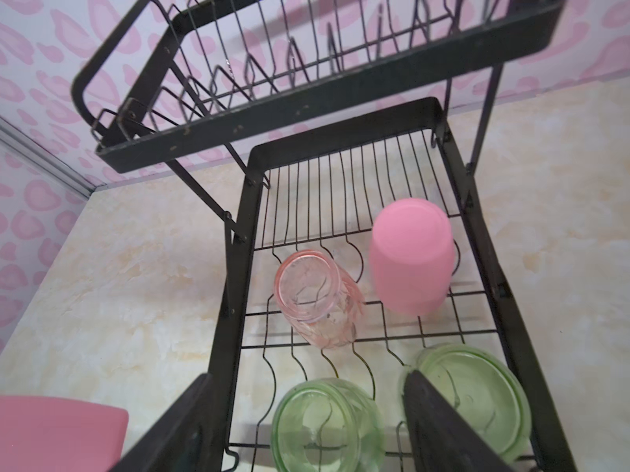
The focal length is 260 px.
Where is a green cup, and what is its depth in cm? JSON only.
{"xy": [327, 435], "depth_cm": 18.0}
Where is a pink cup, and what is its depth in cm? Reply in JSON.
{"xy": [411, 258], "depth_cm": 20.0}
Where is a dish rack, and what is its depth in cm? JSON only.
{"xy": [325, 176], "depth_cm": 43.2}
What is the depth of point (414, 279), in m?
0.212
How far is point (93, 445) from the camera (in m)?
0.137
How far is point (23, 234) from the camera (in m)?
0.607
